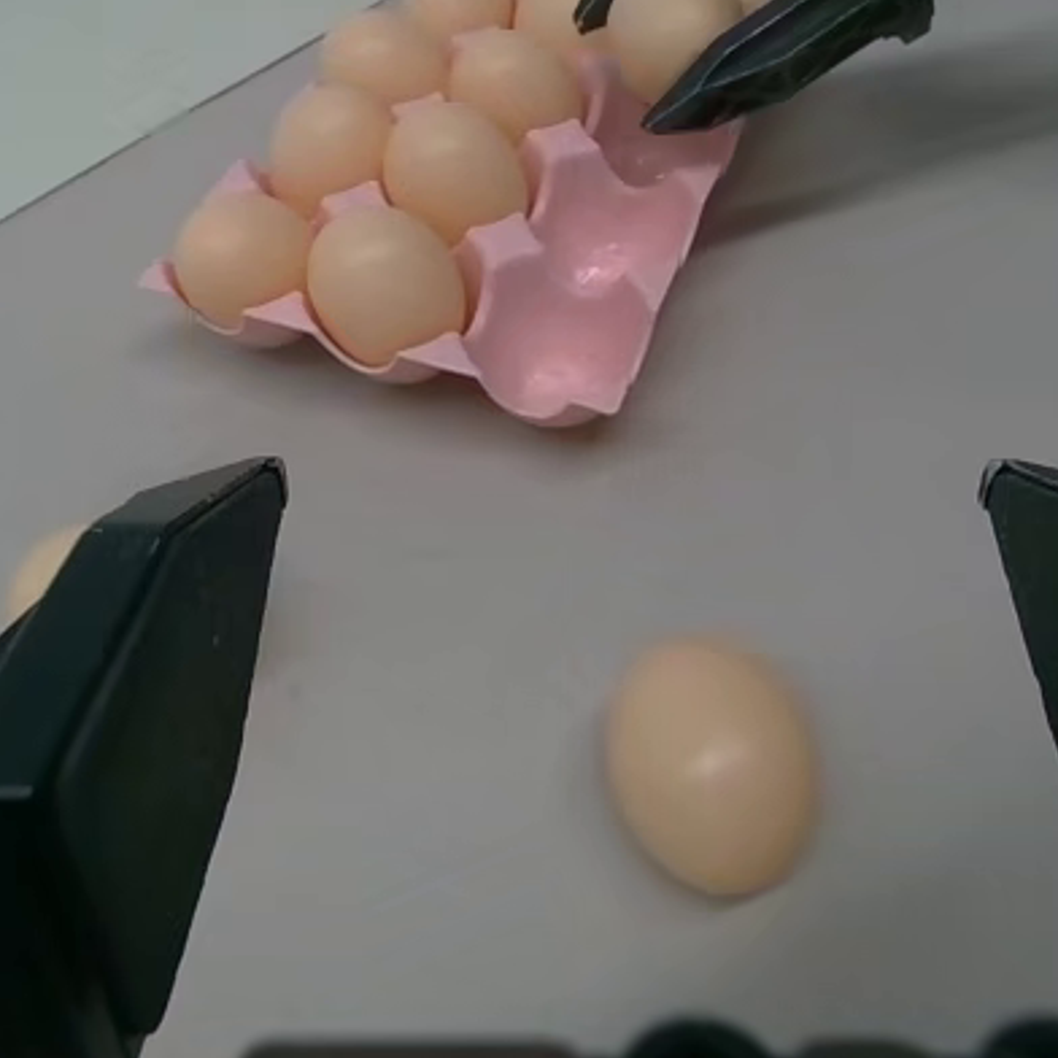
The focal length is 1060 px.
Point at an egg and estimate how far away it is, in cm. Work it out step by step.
Pixel: (711, 759)
Edges: (711, 643), (711, 894)
Apparent span = 894 - 643 = 251 px
Real span ≈ 4.5 cm
Distance from the camera = focal length × real span / apparent span = 1060 × 4.5 / 251 = 19.0 cm
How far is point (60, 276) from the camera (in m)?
0.33
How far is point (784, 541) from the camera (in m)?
0.25
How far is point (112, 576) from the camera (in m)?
0.07
